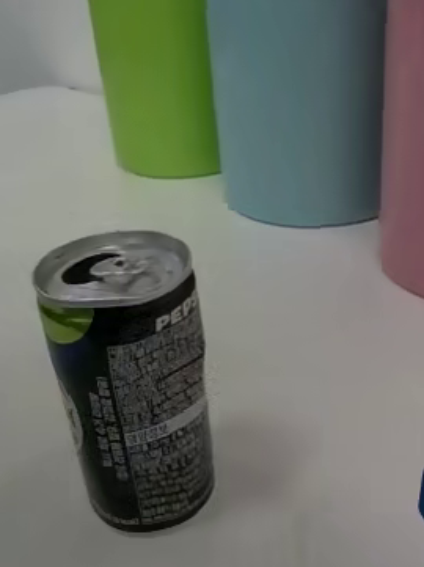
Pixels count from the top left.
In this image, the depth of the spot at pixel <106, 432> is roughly 20 cm.
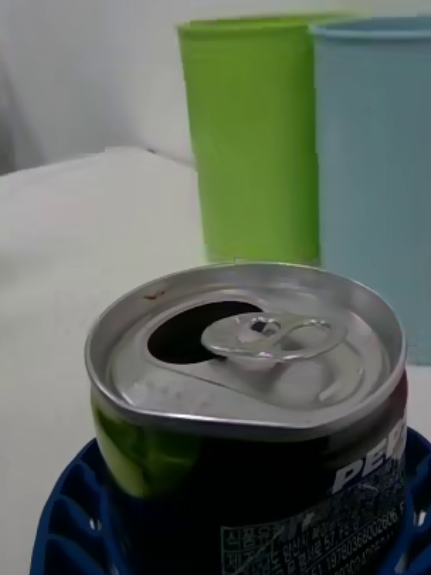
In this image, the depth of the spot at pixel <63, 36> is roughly 108 cm.
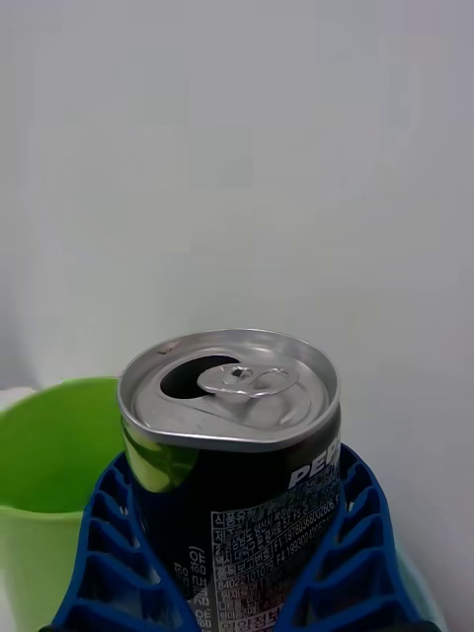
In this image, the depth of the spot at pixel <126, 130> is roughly 34 cm.
